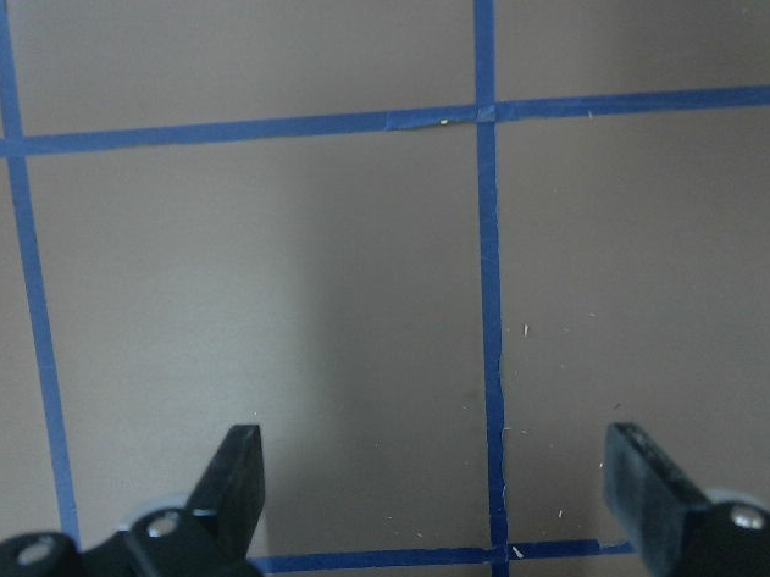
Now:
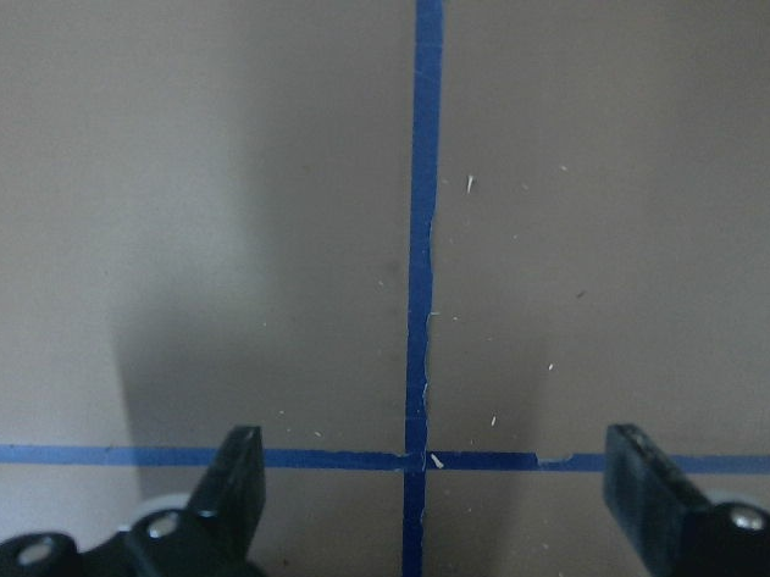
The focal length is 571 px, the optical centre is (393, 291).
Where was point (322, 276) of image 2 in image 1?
[420, 405]
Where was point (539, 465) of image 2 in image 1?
[601, 549]
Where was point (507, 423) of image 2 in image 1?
[571, 515]
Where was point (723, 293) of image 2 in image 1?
[725, 397]
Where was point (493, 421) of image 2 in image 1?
[560, 513]
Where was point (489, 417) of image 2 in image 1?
[557, 511]
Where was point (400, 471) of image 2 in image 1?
[488, 563]
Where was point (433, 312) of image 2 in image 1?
[506, 428]
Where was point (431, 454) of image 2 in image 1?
[512, 546]
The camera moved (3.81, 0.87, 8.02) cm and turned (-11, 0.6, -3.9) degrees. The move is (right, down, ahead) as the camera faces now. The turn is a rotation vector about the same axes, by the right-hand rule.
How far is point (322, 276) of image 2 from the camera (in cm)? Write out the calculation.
In image 1: (420, 405)
Lens distortion: small
Without the rotation = (420, 405) rotated by (11, -0.6, 3.9) degrees = (410, 295)
Shift in x = 410 - 322 = 88 px
Pixels from centre = 410 - 393 = 17 px
Depth = (focal length * move right - pixels from centre * move ahead) / shift = (571 * 3.81 - 17 * 8.02) / 88 = (2175.51 - 136.34) / 88 = 2039.17 / 88 = 23.2 cm
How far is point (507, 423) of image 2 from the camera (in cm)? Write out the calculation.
In image 1: (571, 515)
Lens distortion: small
Without the rotation = (571, 515) rotated by (11, -0.6, 3.9) degrees = (544, 406)
Shift in x = 544 - 507 = 37 px
Pixels from centre = 544 - 393 = 151 px
Depth = (focal length * move right - pixels from centre * move ahead) / shift = (571 * 3.81 - 151 * 8.02) / 37 = (2175.51 - 1211.02) / 37 = 964.49 / 37 = 26.1 cm
